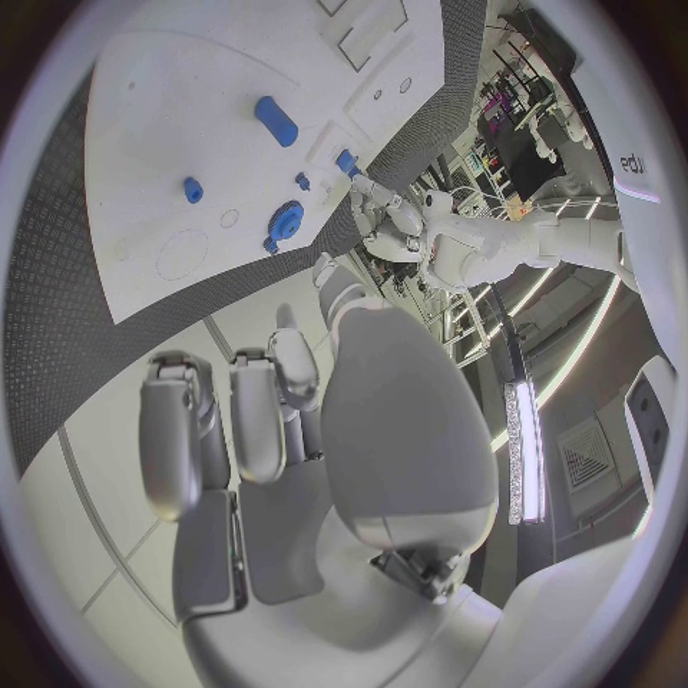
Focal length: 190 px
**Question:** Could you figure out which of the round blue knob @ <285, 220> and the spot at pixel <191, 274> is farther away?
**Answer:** The round blue knob @ <285, 220>

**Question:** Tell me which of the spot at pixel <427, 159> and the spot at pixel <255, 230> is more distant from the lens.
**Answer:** The spot at pixel <427, 159>

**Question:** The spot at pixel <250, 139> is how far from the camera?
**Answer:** 5 in

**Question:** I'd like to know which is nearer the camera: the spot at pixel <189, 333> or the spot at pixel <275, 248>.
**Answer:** The spot at pixel <275, 248>

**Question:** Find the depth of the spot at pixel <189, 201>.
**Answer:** 4 in

